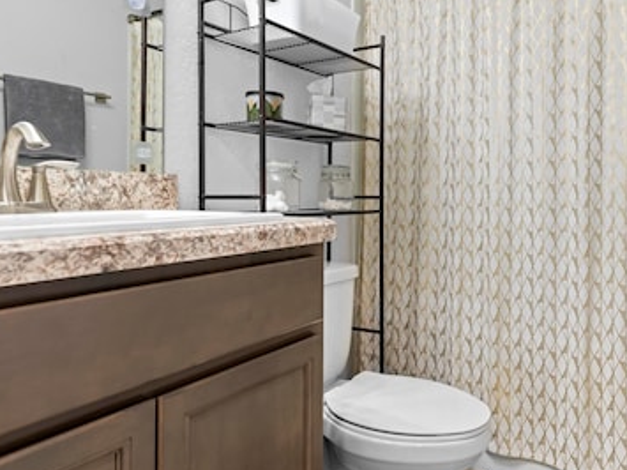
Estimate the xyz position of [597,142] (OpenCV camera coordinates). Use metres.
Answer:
(0.95, -0.31, 1.57)

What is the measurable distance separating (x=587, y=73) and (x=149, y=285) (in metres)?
1.51

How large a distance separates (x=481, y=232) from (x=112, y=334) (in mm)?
1420

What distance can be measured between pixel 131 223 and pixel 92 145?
517 mm

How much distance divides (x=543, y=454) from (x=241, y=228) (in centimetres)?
150

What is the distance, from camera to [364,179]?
83.0 inches

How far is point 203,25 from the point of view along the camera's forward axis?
1495mm

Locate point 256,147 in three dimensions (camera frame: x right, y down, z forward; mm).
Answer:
(-168, -283, 1694)

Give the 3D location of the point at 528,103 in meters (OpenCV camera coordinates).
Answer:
(0.76, -0.47, 1.70)

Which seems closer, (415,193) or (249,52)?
(249,52)

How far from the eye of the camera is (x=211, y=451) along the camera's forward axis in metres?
0.85

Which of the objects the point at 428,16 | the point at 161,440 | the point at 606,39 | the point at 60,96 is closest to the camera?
the point at 161,440

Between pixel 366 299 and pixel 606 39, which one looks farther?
pixel 366 299

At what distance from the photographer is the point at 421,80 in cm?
194

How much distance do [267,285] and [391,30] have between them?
4.79 feet

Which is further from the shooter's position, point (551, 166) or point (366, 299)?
point (366, 299)

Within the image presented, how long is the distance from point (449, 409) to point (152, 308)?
1.02 metres

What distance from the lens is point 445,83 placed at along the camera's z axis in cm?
188

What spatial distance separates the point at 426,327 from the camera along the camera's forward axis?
6.55ft

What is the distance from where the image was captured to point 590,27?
1.55 metres

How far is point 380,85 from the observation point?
1884mm

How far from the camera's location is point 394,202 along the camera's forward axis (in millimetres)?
2030

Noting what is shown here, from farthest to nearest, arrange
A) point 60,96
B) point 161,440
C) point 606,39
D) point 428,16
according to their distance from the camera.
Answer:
point 428,16
point 606,39
point 60,96
point 161,440
